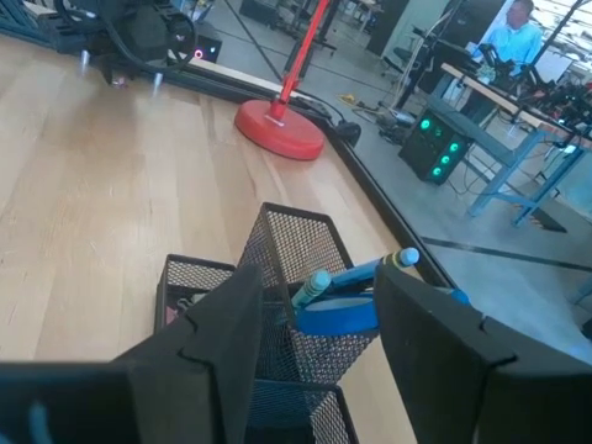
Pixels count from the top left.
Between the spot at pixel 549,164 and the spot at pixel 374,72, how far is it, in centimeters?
218.8 cm or so.
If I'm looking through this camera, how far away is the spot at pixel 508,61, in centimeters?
Looks like 338.9 cm.
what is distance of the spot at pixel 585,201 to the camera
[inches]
Its depth is about 164.2 in.
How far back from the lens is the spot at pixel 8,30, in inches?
I'd say 21.2 in.
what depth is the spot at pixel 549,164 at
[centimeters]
Roughly 360.2 cm from the viewpoint.
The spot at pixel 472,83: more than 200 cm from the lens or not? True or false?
true
